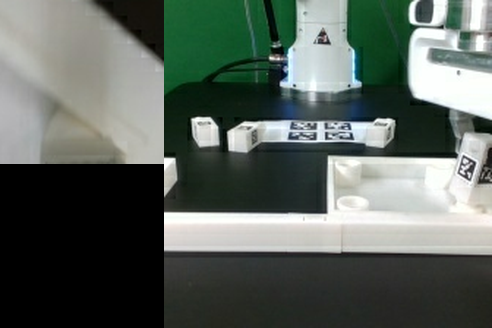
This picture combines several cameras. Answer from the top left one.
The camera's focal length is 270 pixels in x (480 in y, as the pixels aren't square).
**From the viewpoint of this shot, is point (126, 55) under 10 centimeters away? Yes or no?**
no

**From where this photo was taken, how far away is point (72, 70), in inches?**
5 inches

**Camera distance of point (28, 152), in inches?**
6 inches

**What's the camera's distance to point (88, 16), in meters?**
0.12 meters

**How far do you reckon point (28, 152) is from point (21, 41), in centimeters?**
5 centimeters

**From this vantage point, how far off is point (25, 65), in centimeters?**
12 centimeters

